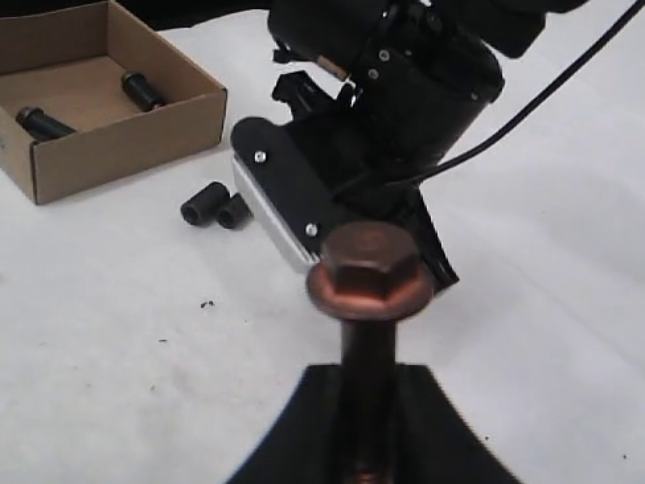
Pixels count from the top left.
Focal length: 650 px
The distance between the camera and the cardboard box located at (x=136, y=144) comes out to 45.7cm.
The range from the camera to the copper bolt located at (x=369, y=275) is 9.8cm.
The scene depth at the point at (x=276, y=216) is 29.2cm.
